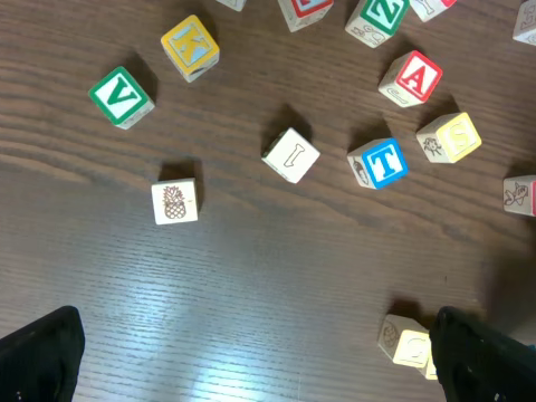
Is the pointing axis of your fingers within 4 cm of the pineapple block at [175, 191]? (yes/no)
No
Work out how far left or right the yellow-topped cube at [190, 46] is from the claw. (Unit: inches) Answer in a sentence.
Measured left/right from the fingertips, the yellow-topped cube at [190, 46] sits 1.7 in left.
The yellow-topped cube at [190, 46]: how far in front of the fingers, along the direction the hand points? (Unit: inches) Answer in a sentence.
Looking down the gripper's axis, the fingertips are behind the yellow-topped cube at [190, 46] by 7.9 in.
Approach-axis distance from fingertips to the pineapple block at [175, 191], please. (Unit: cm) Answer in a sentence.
The forward offset of the pineapple block at [175, 191] from the gripper's fingertips along the tool axis is 16.6 cm.
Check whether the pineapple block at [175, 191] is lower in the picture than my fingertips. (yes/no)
No.
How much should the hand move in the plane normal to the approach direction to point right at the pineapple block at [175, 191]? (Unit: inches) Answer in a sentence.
The in-plane displacement from the gripper axis to the pineapple block at [175, 191] amounts to 2.2 in left and 1.4 in down.
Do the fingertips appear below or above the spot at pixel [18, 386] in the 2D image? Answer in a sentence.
The fingertips appear above the spot at pixel [18, 386] in the 2D image.
